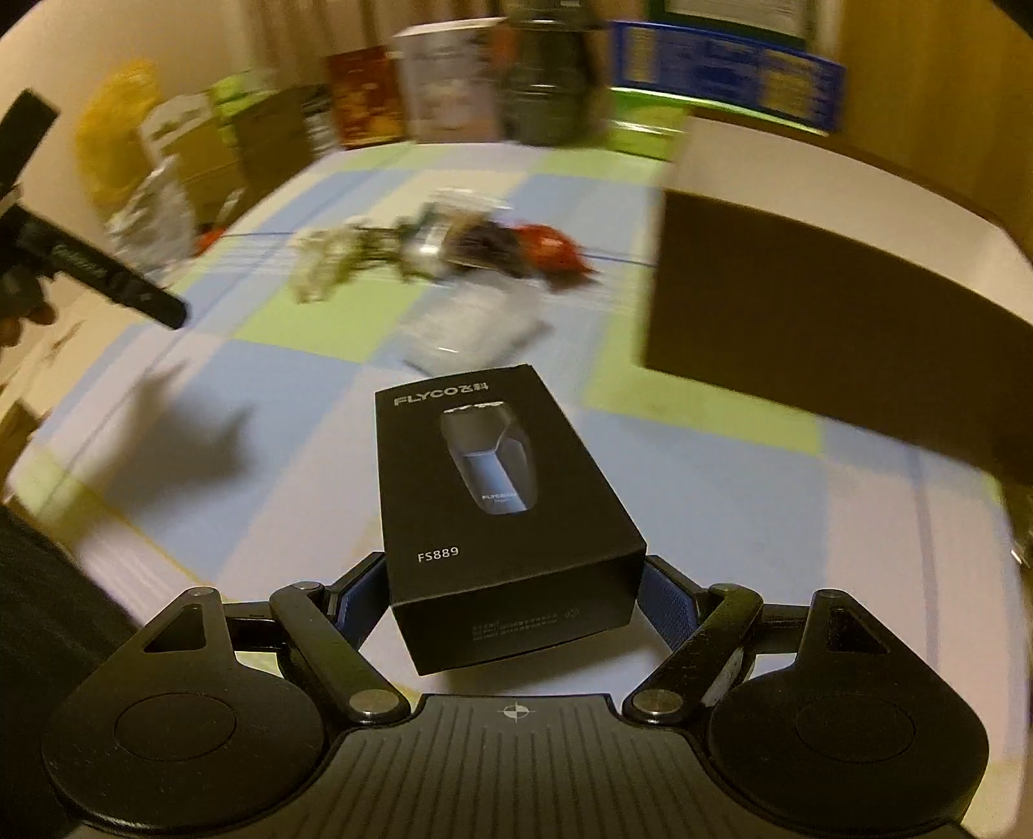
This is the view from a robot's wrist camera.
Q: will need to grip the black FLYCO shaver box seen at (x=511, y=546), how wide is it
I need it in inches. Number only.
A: 2.4
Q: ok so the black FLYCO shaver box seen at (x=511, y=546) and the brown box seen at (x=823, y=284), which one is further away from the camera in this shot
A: brown box
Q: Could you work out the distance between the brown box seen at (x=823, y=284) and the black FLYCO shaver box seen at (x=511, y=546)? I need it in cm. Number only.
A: 19.0
